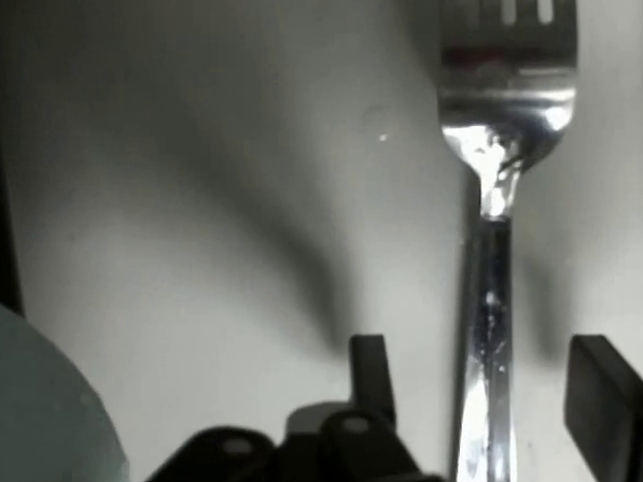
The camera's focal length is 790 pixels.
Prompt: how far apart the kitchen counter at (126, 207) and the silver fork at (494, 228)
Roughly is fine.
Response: 8 cm.

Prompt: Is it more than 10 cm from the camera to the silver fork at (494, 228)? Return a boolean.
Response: True

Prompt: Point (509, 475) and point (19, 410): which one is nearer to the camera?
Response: Point (19, 410).

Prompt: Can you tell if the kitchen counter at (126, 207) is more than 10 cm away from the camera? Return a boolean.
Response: True

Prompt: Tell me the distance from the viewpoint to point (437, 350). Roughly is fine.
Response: 18 cm.

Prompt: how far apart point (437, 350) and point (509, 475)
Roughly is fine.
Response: 3 cm.

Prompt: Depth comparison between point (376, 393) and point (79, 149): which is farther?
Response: Point (79, 149).

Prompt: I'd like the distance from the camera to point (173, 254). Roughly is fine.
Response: 18 cm.

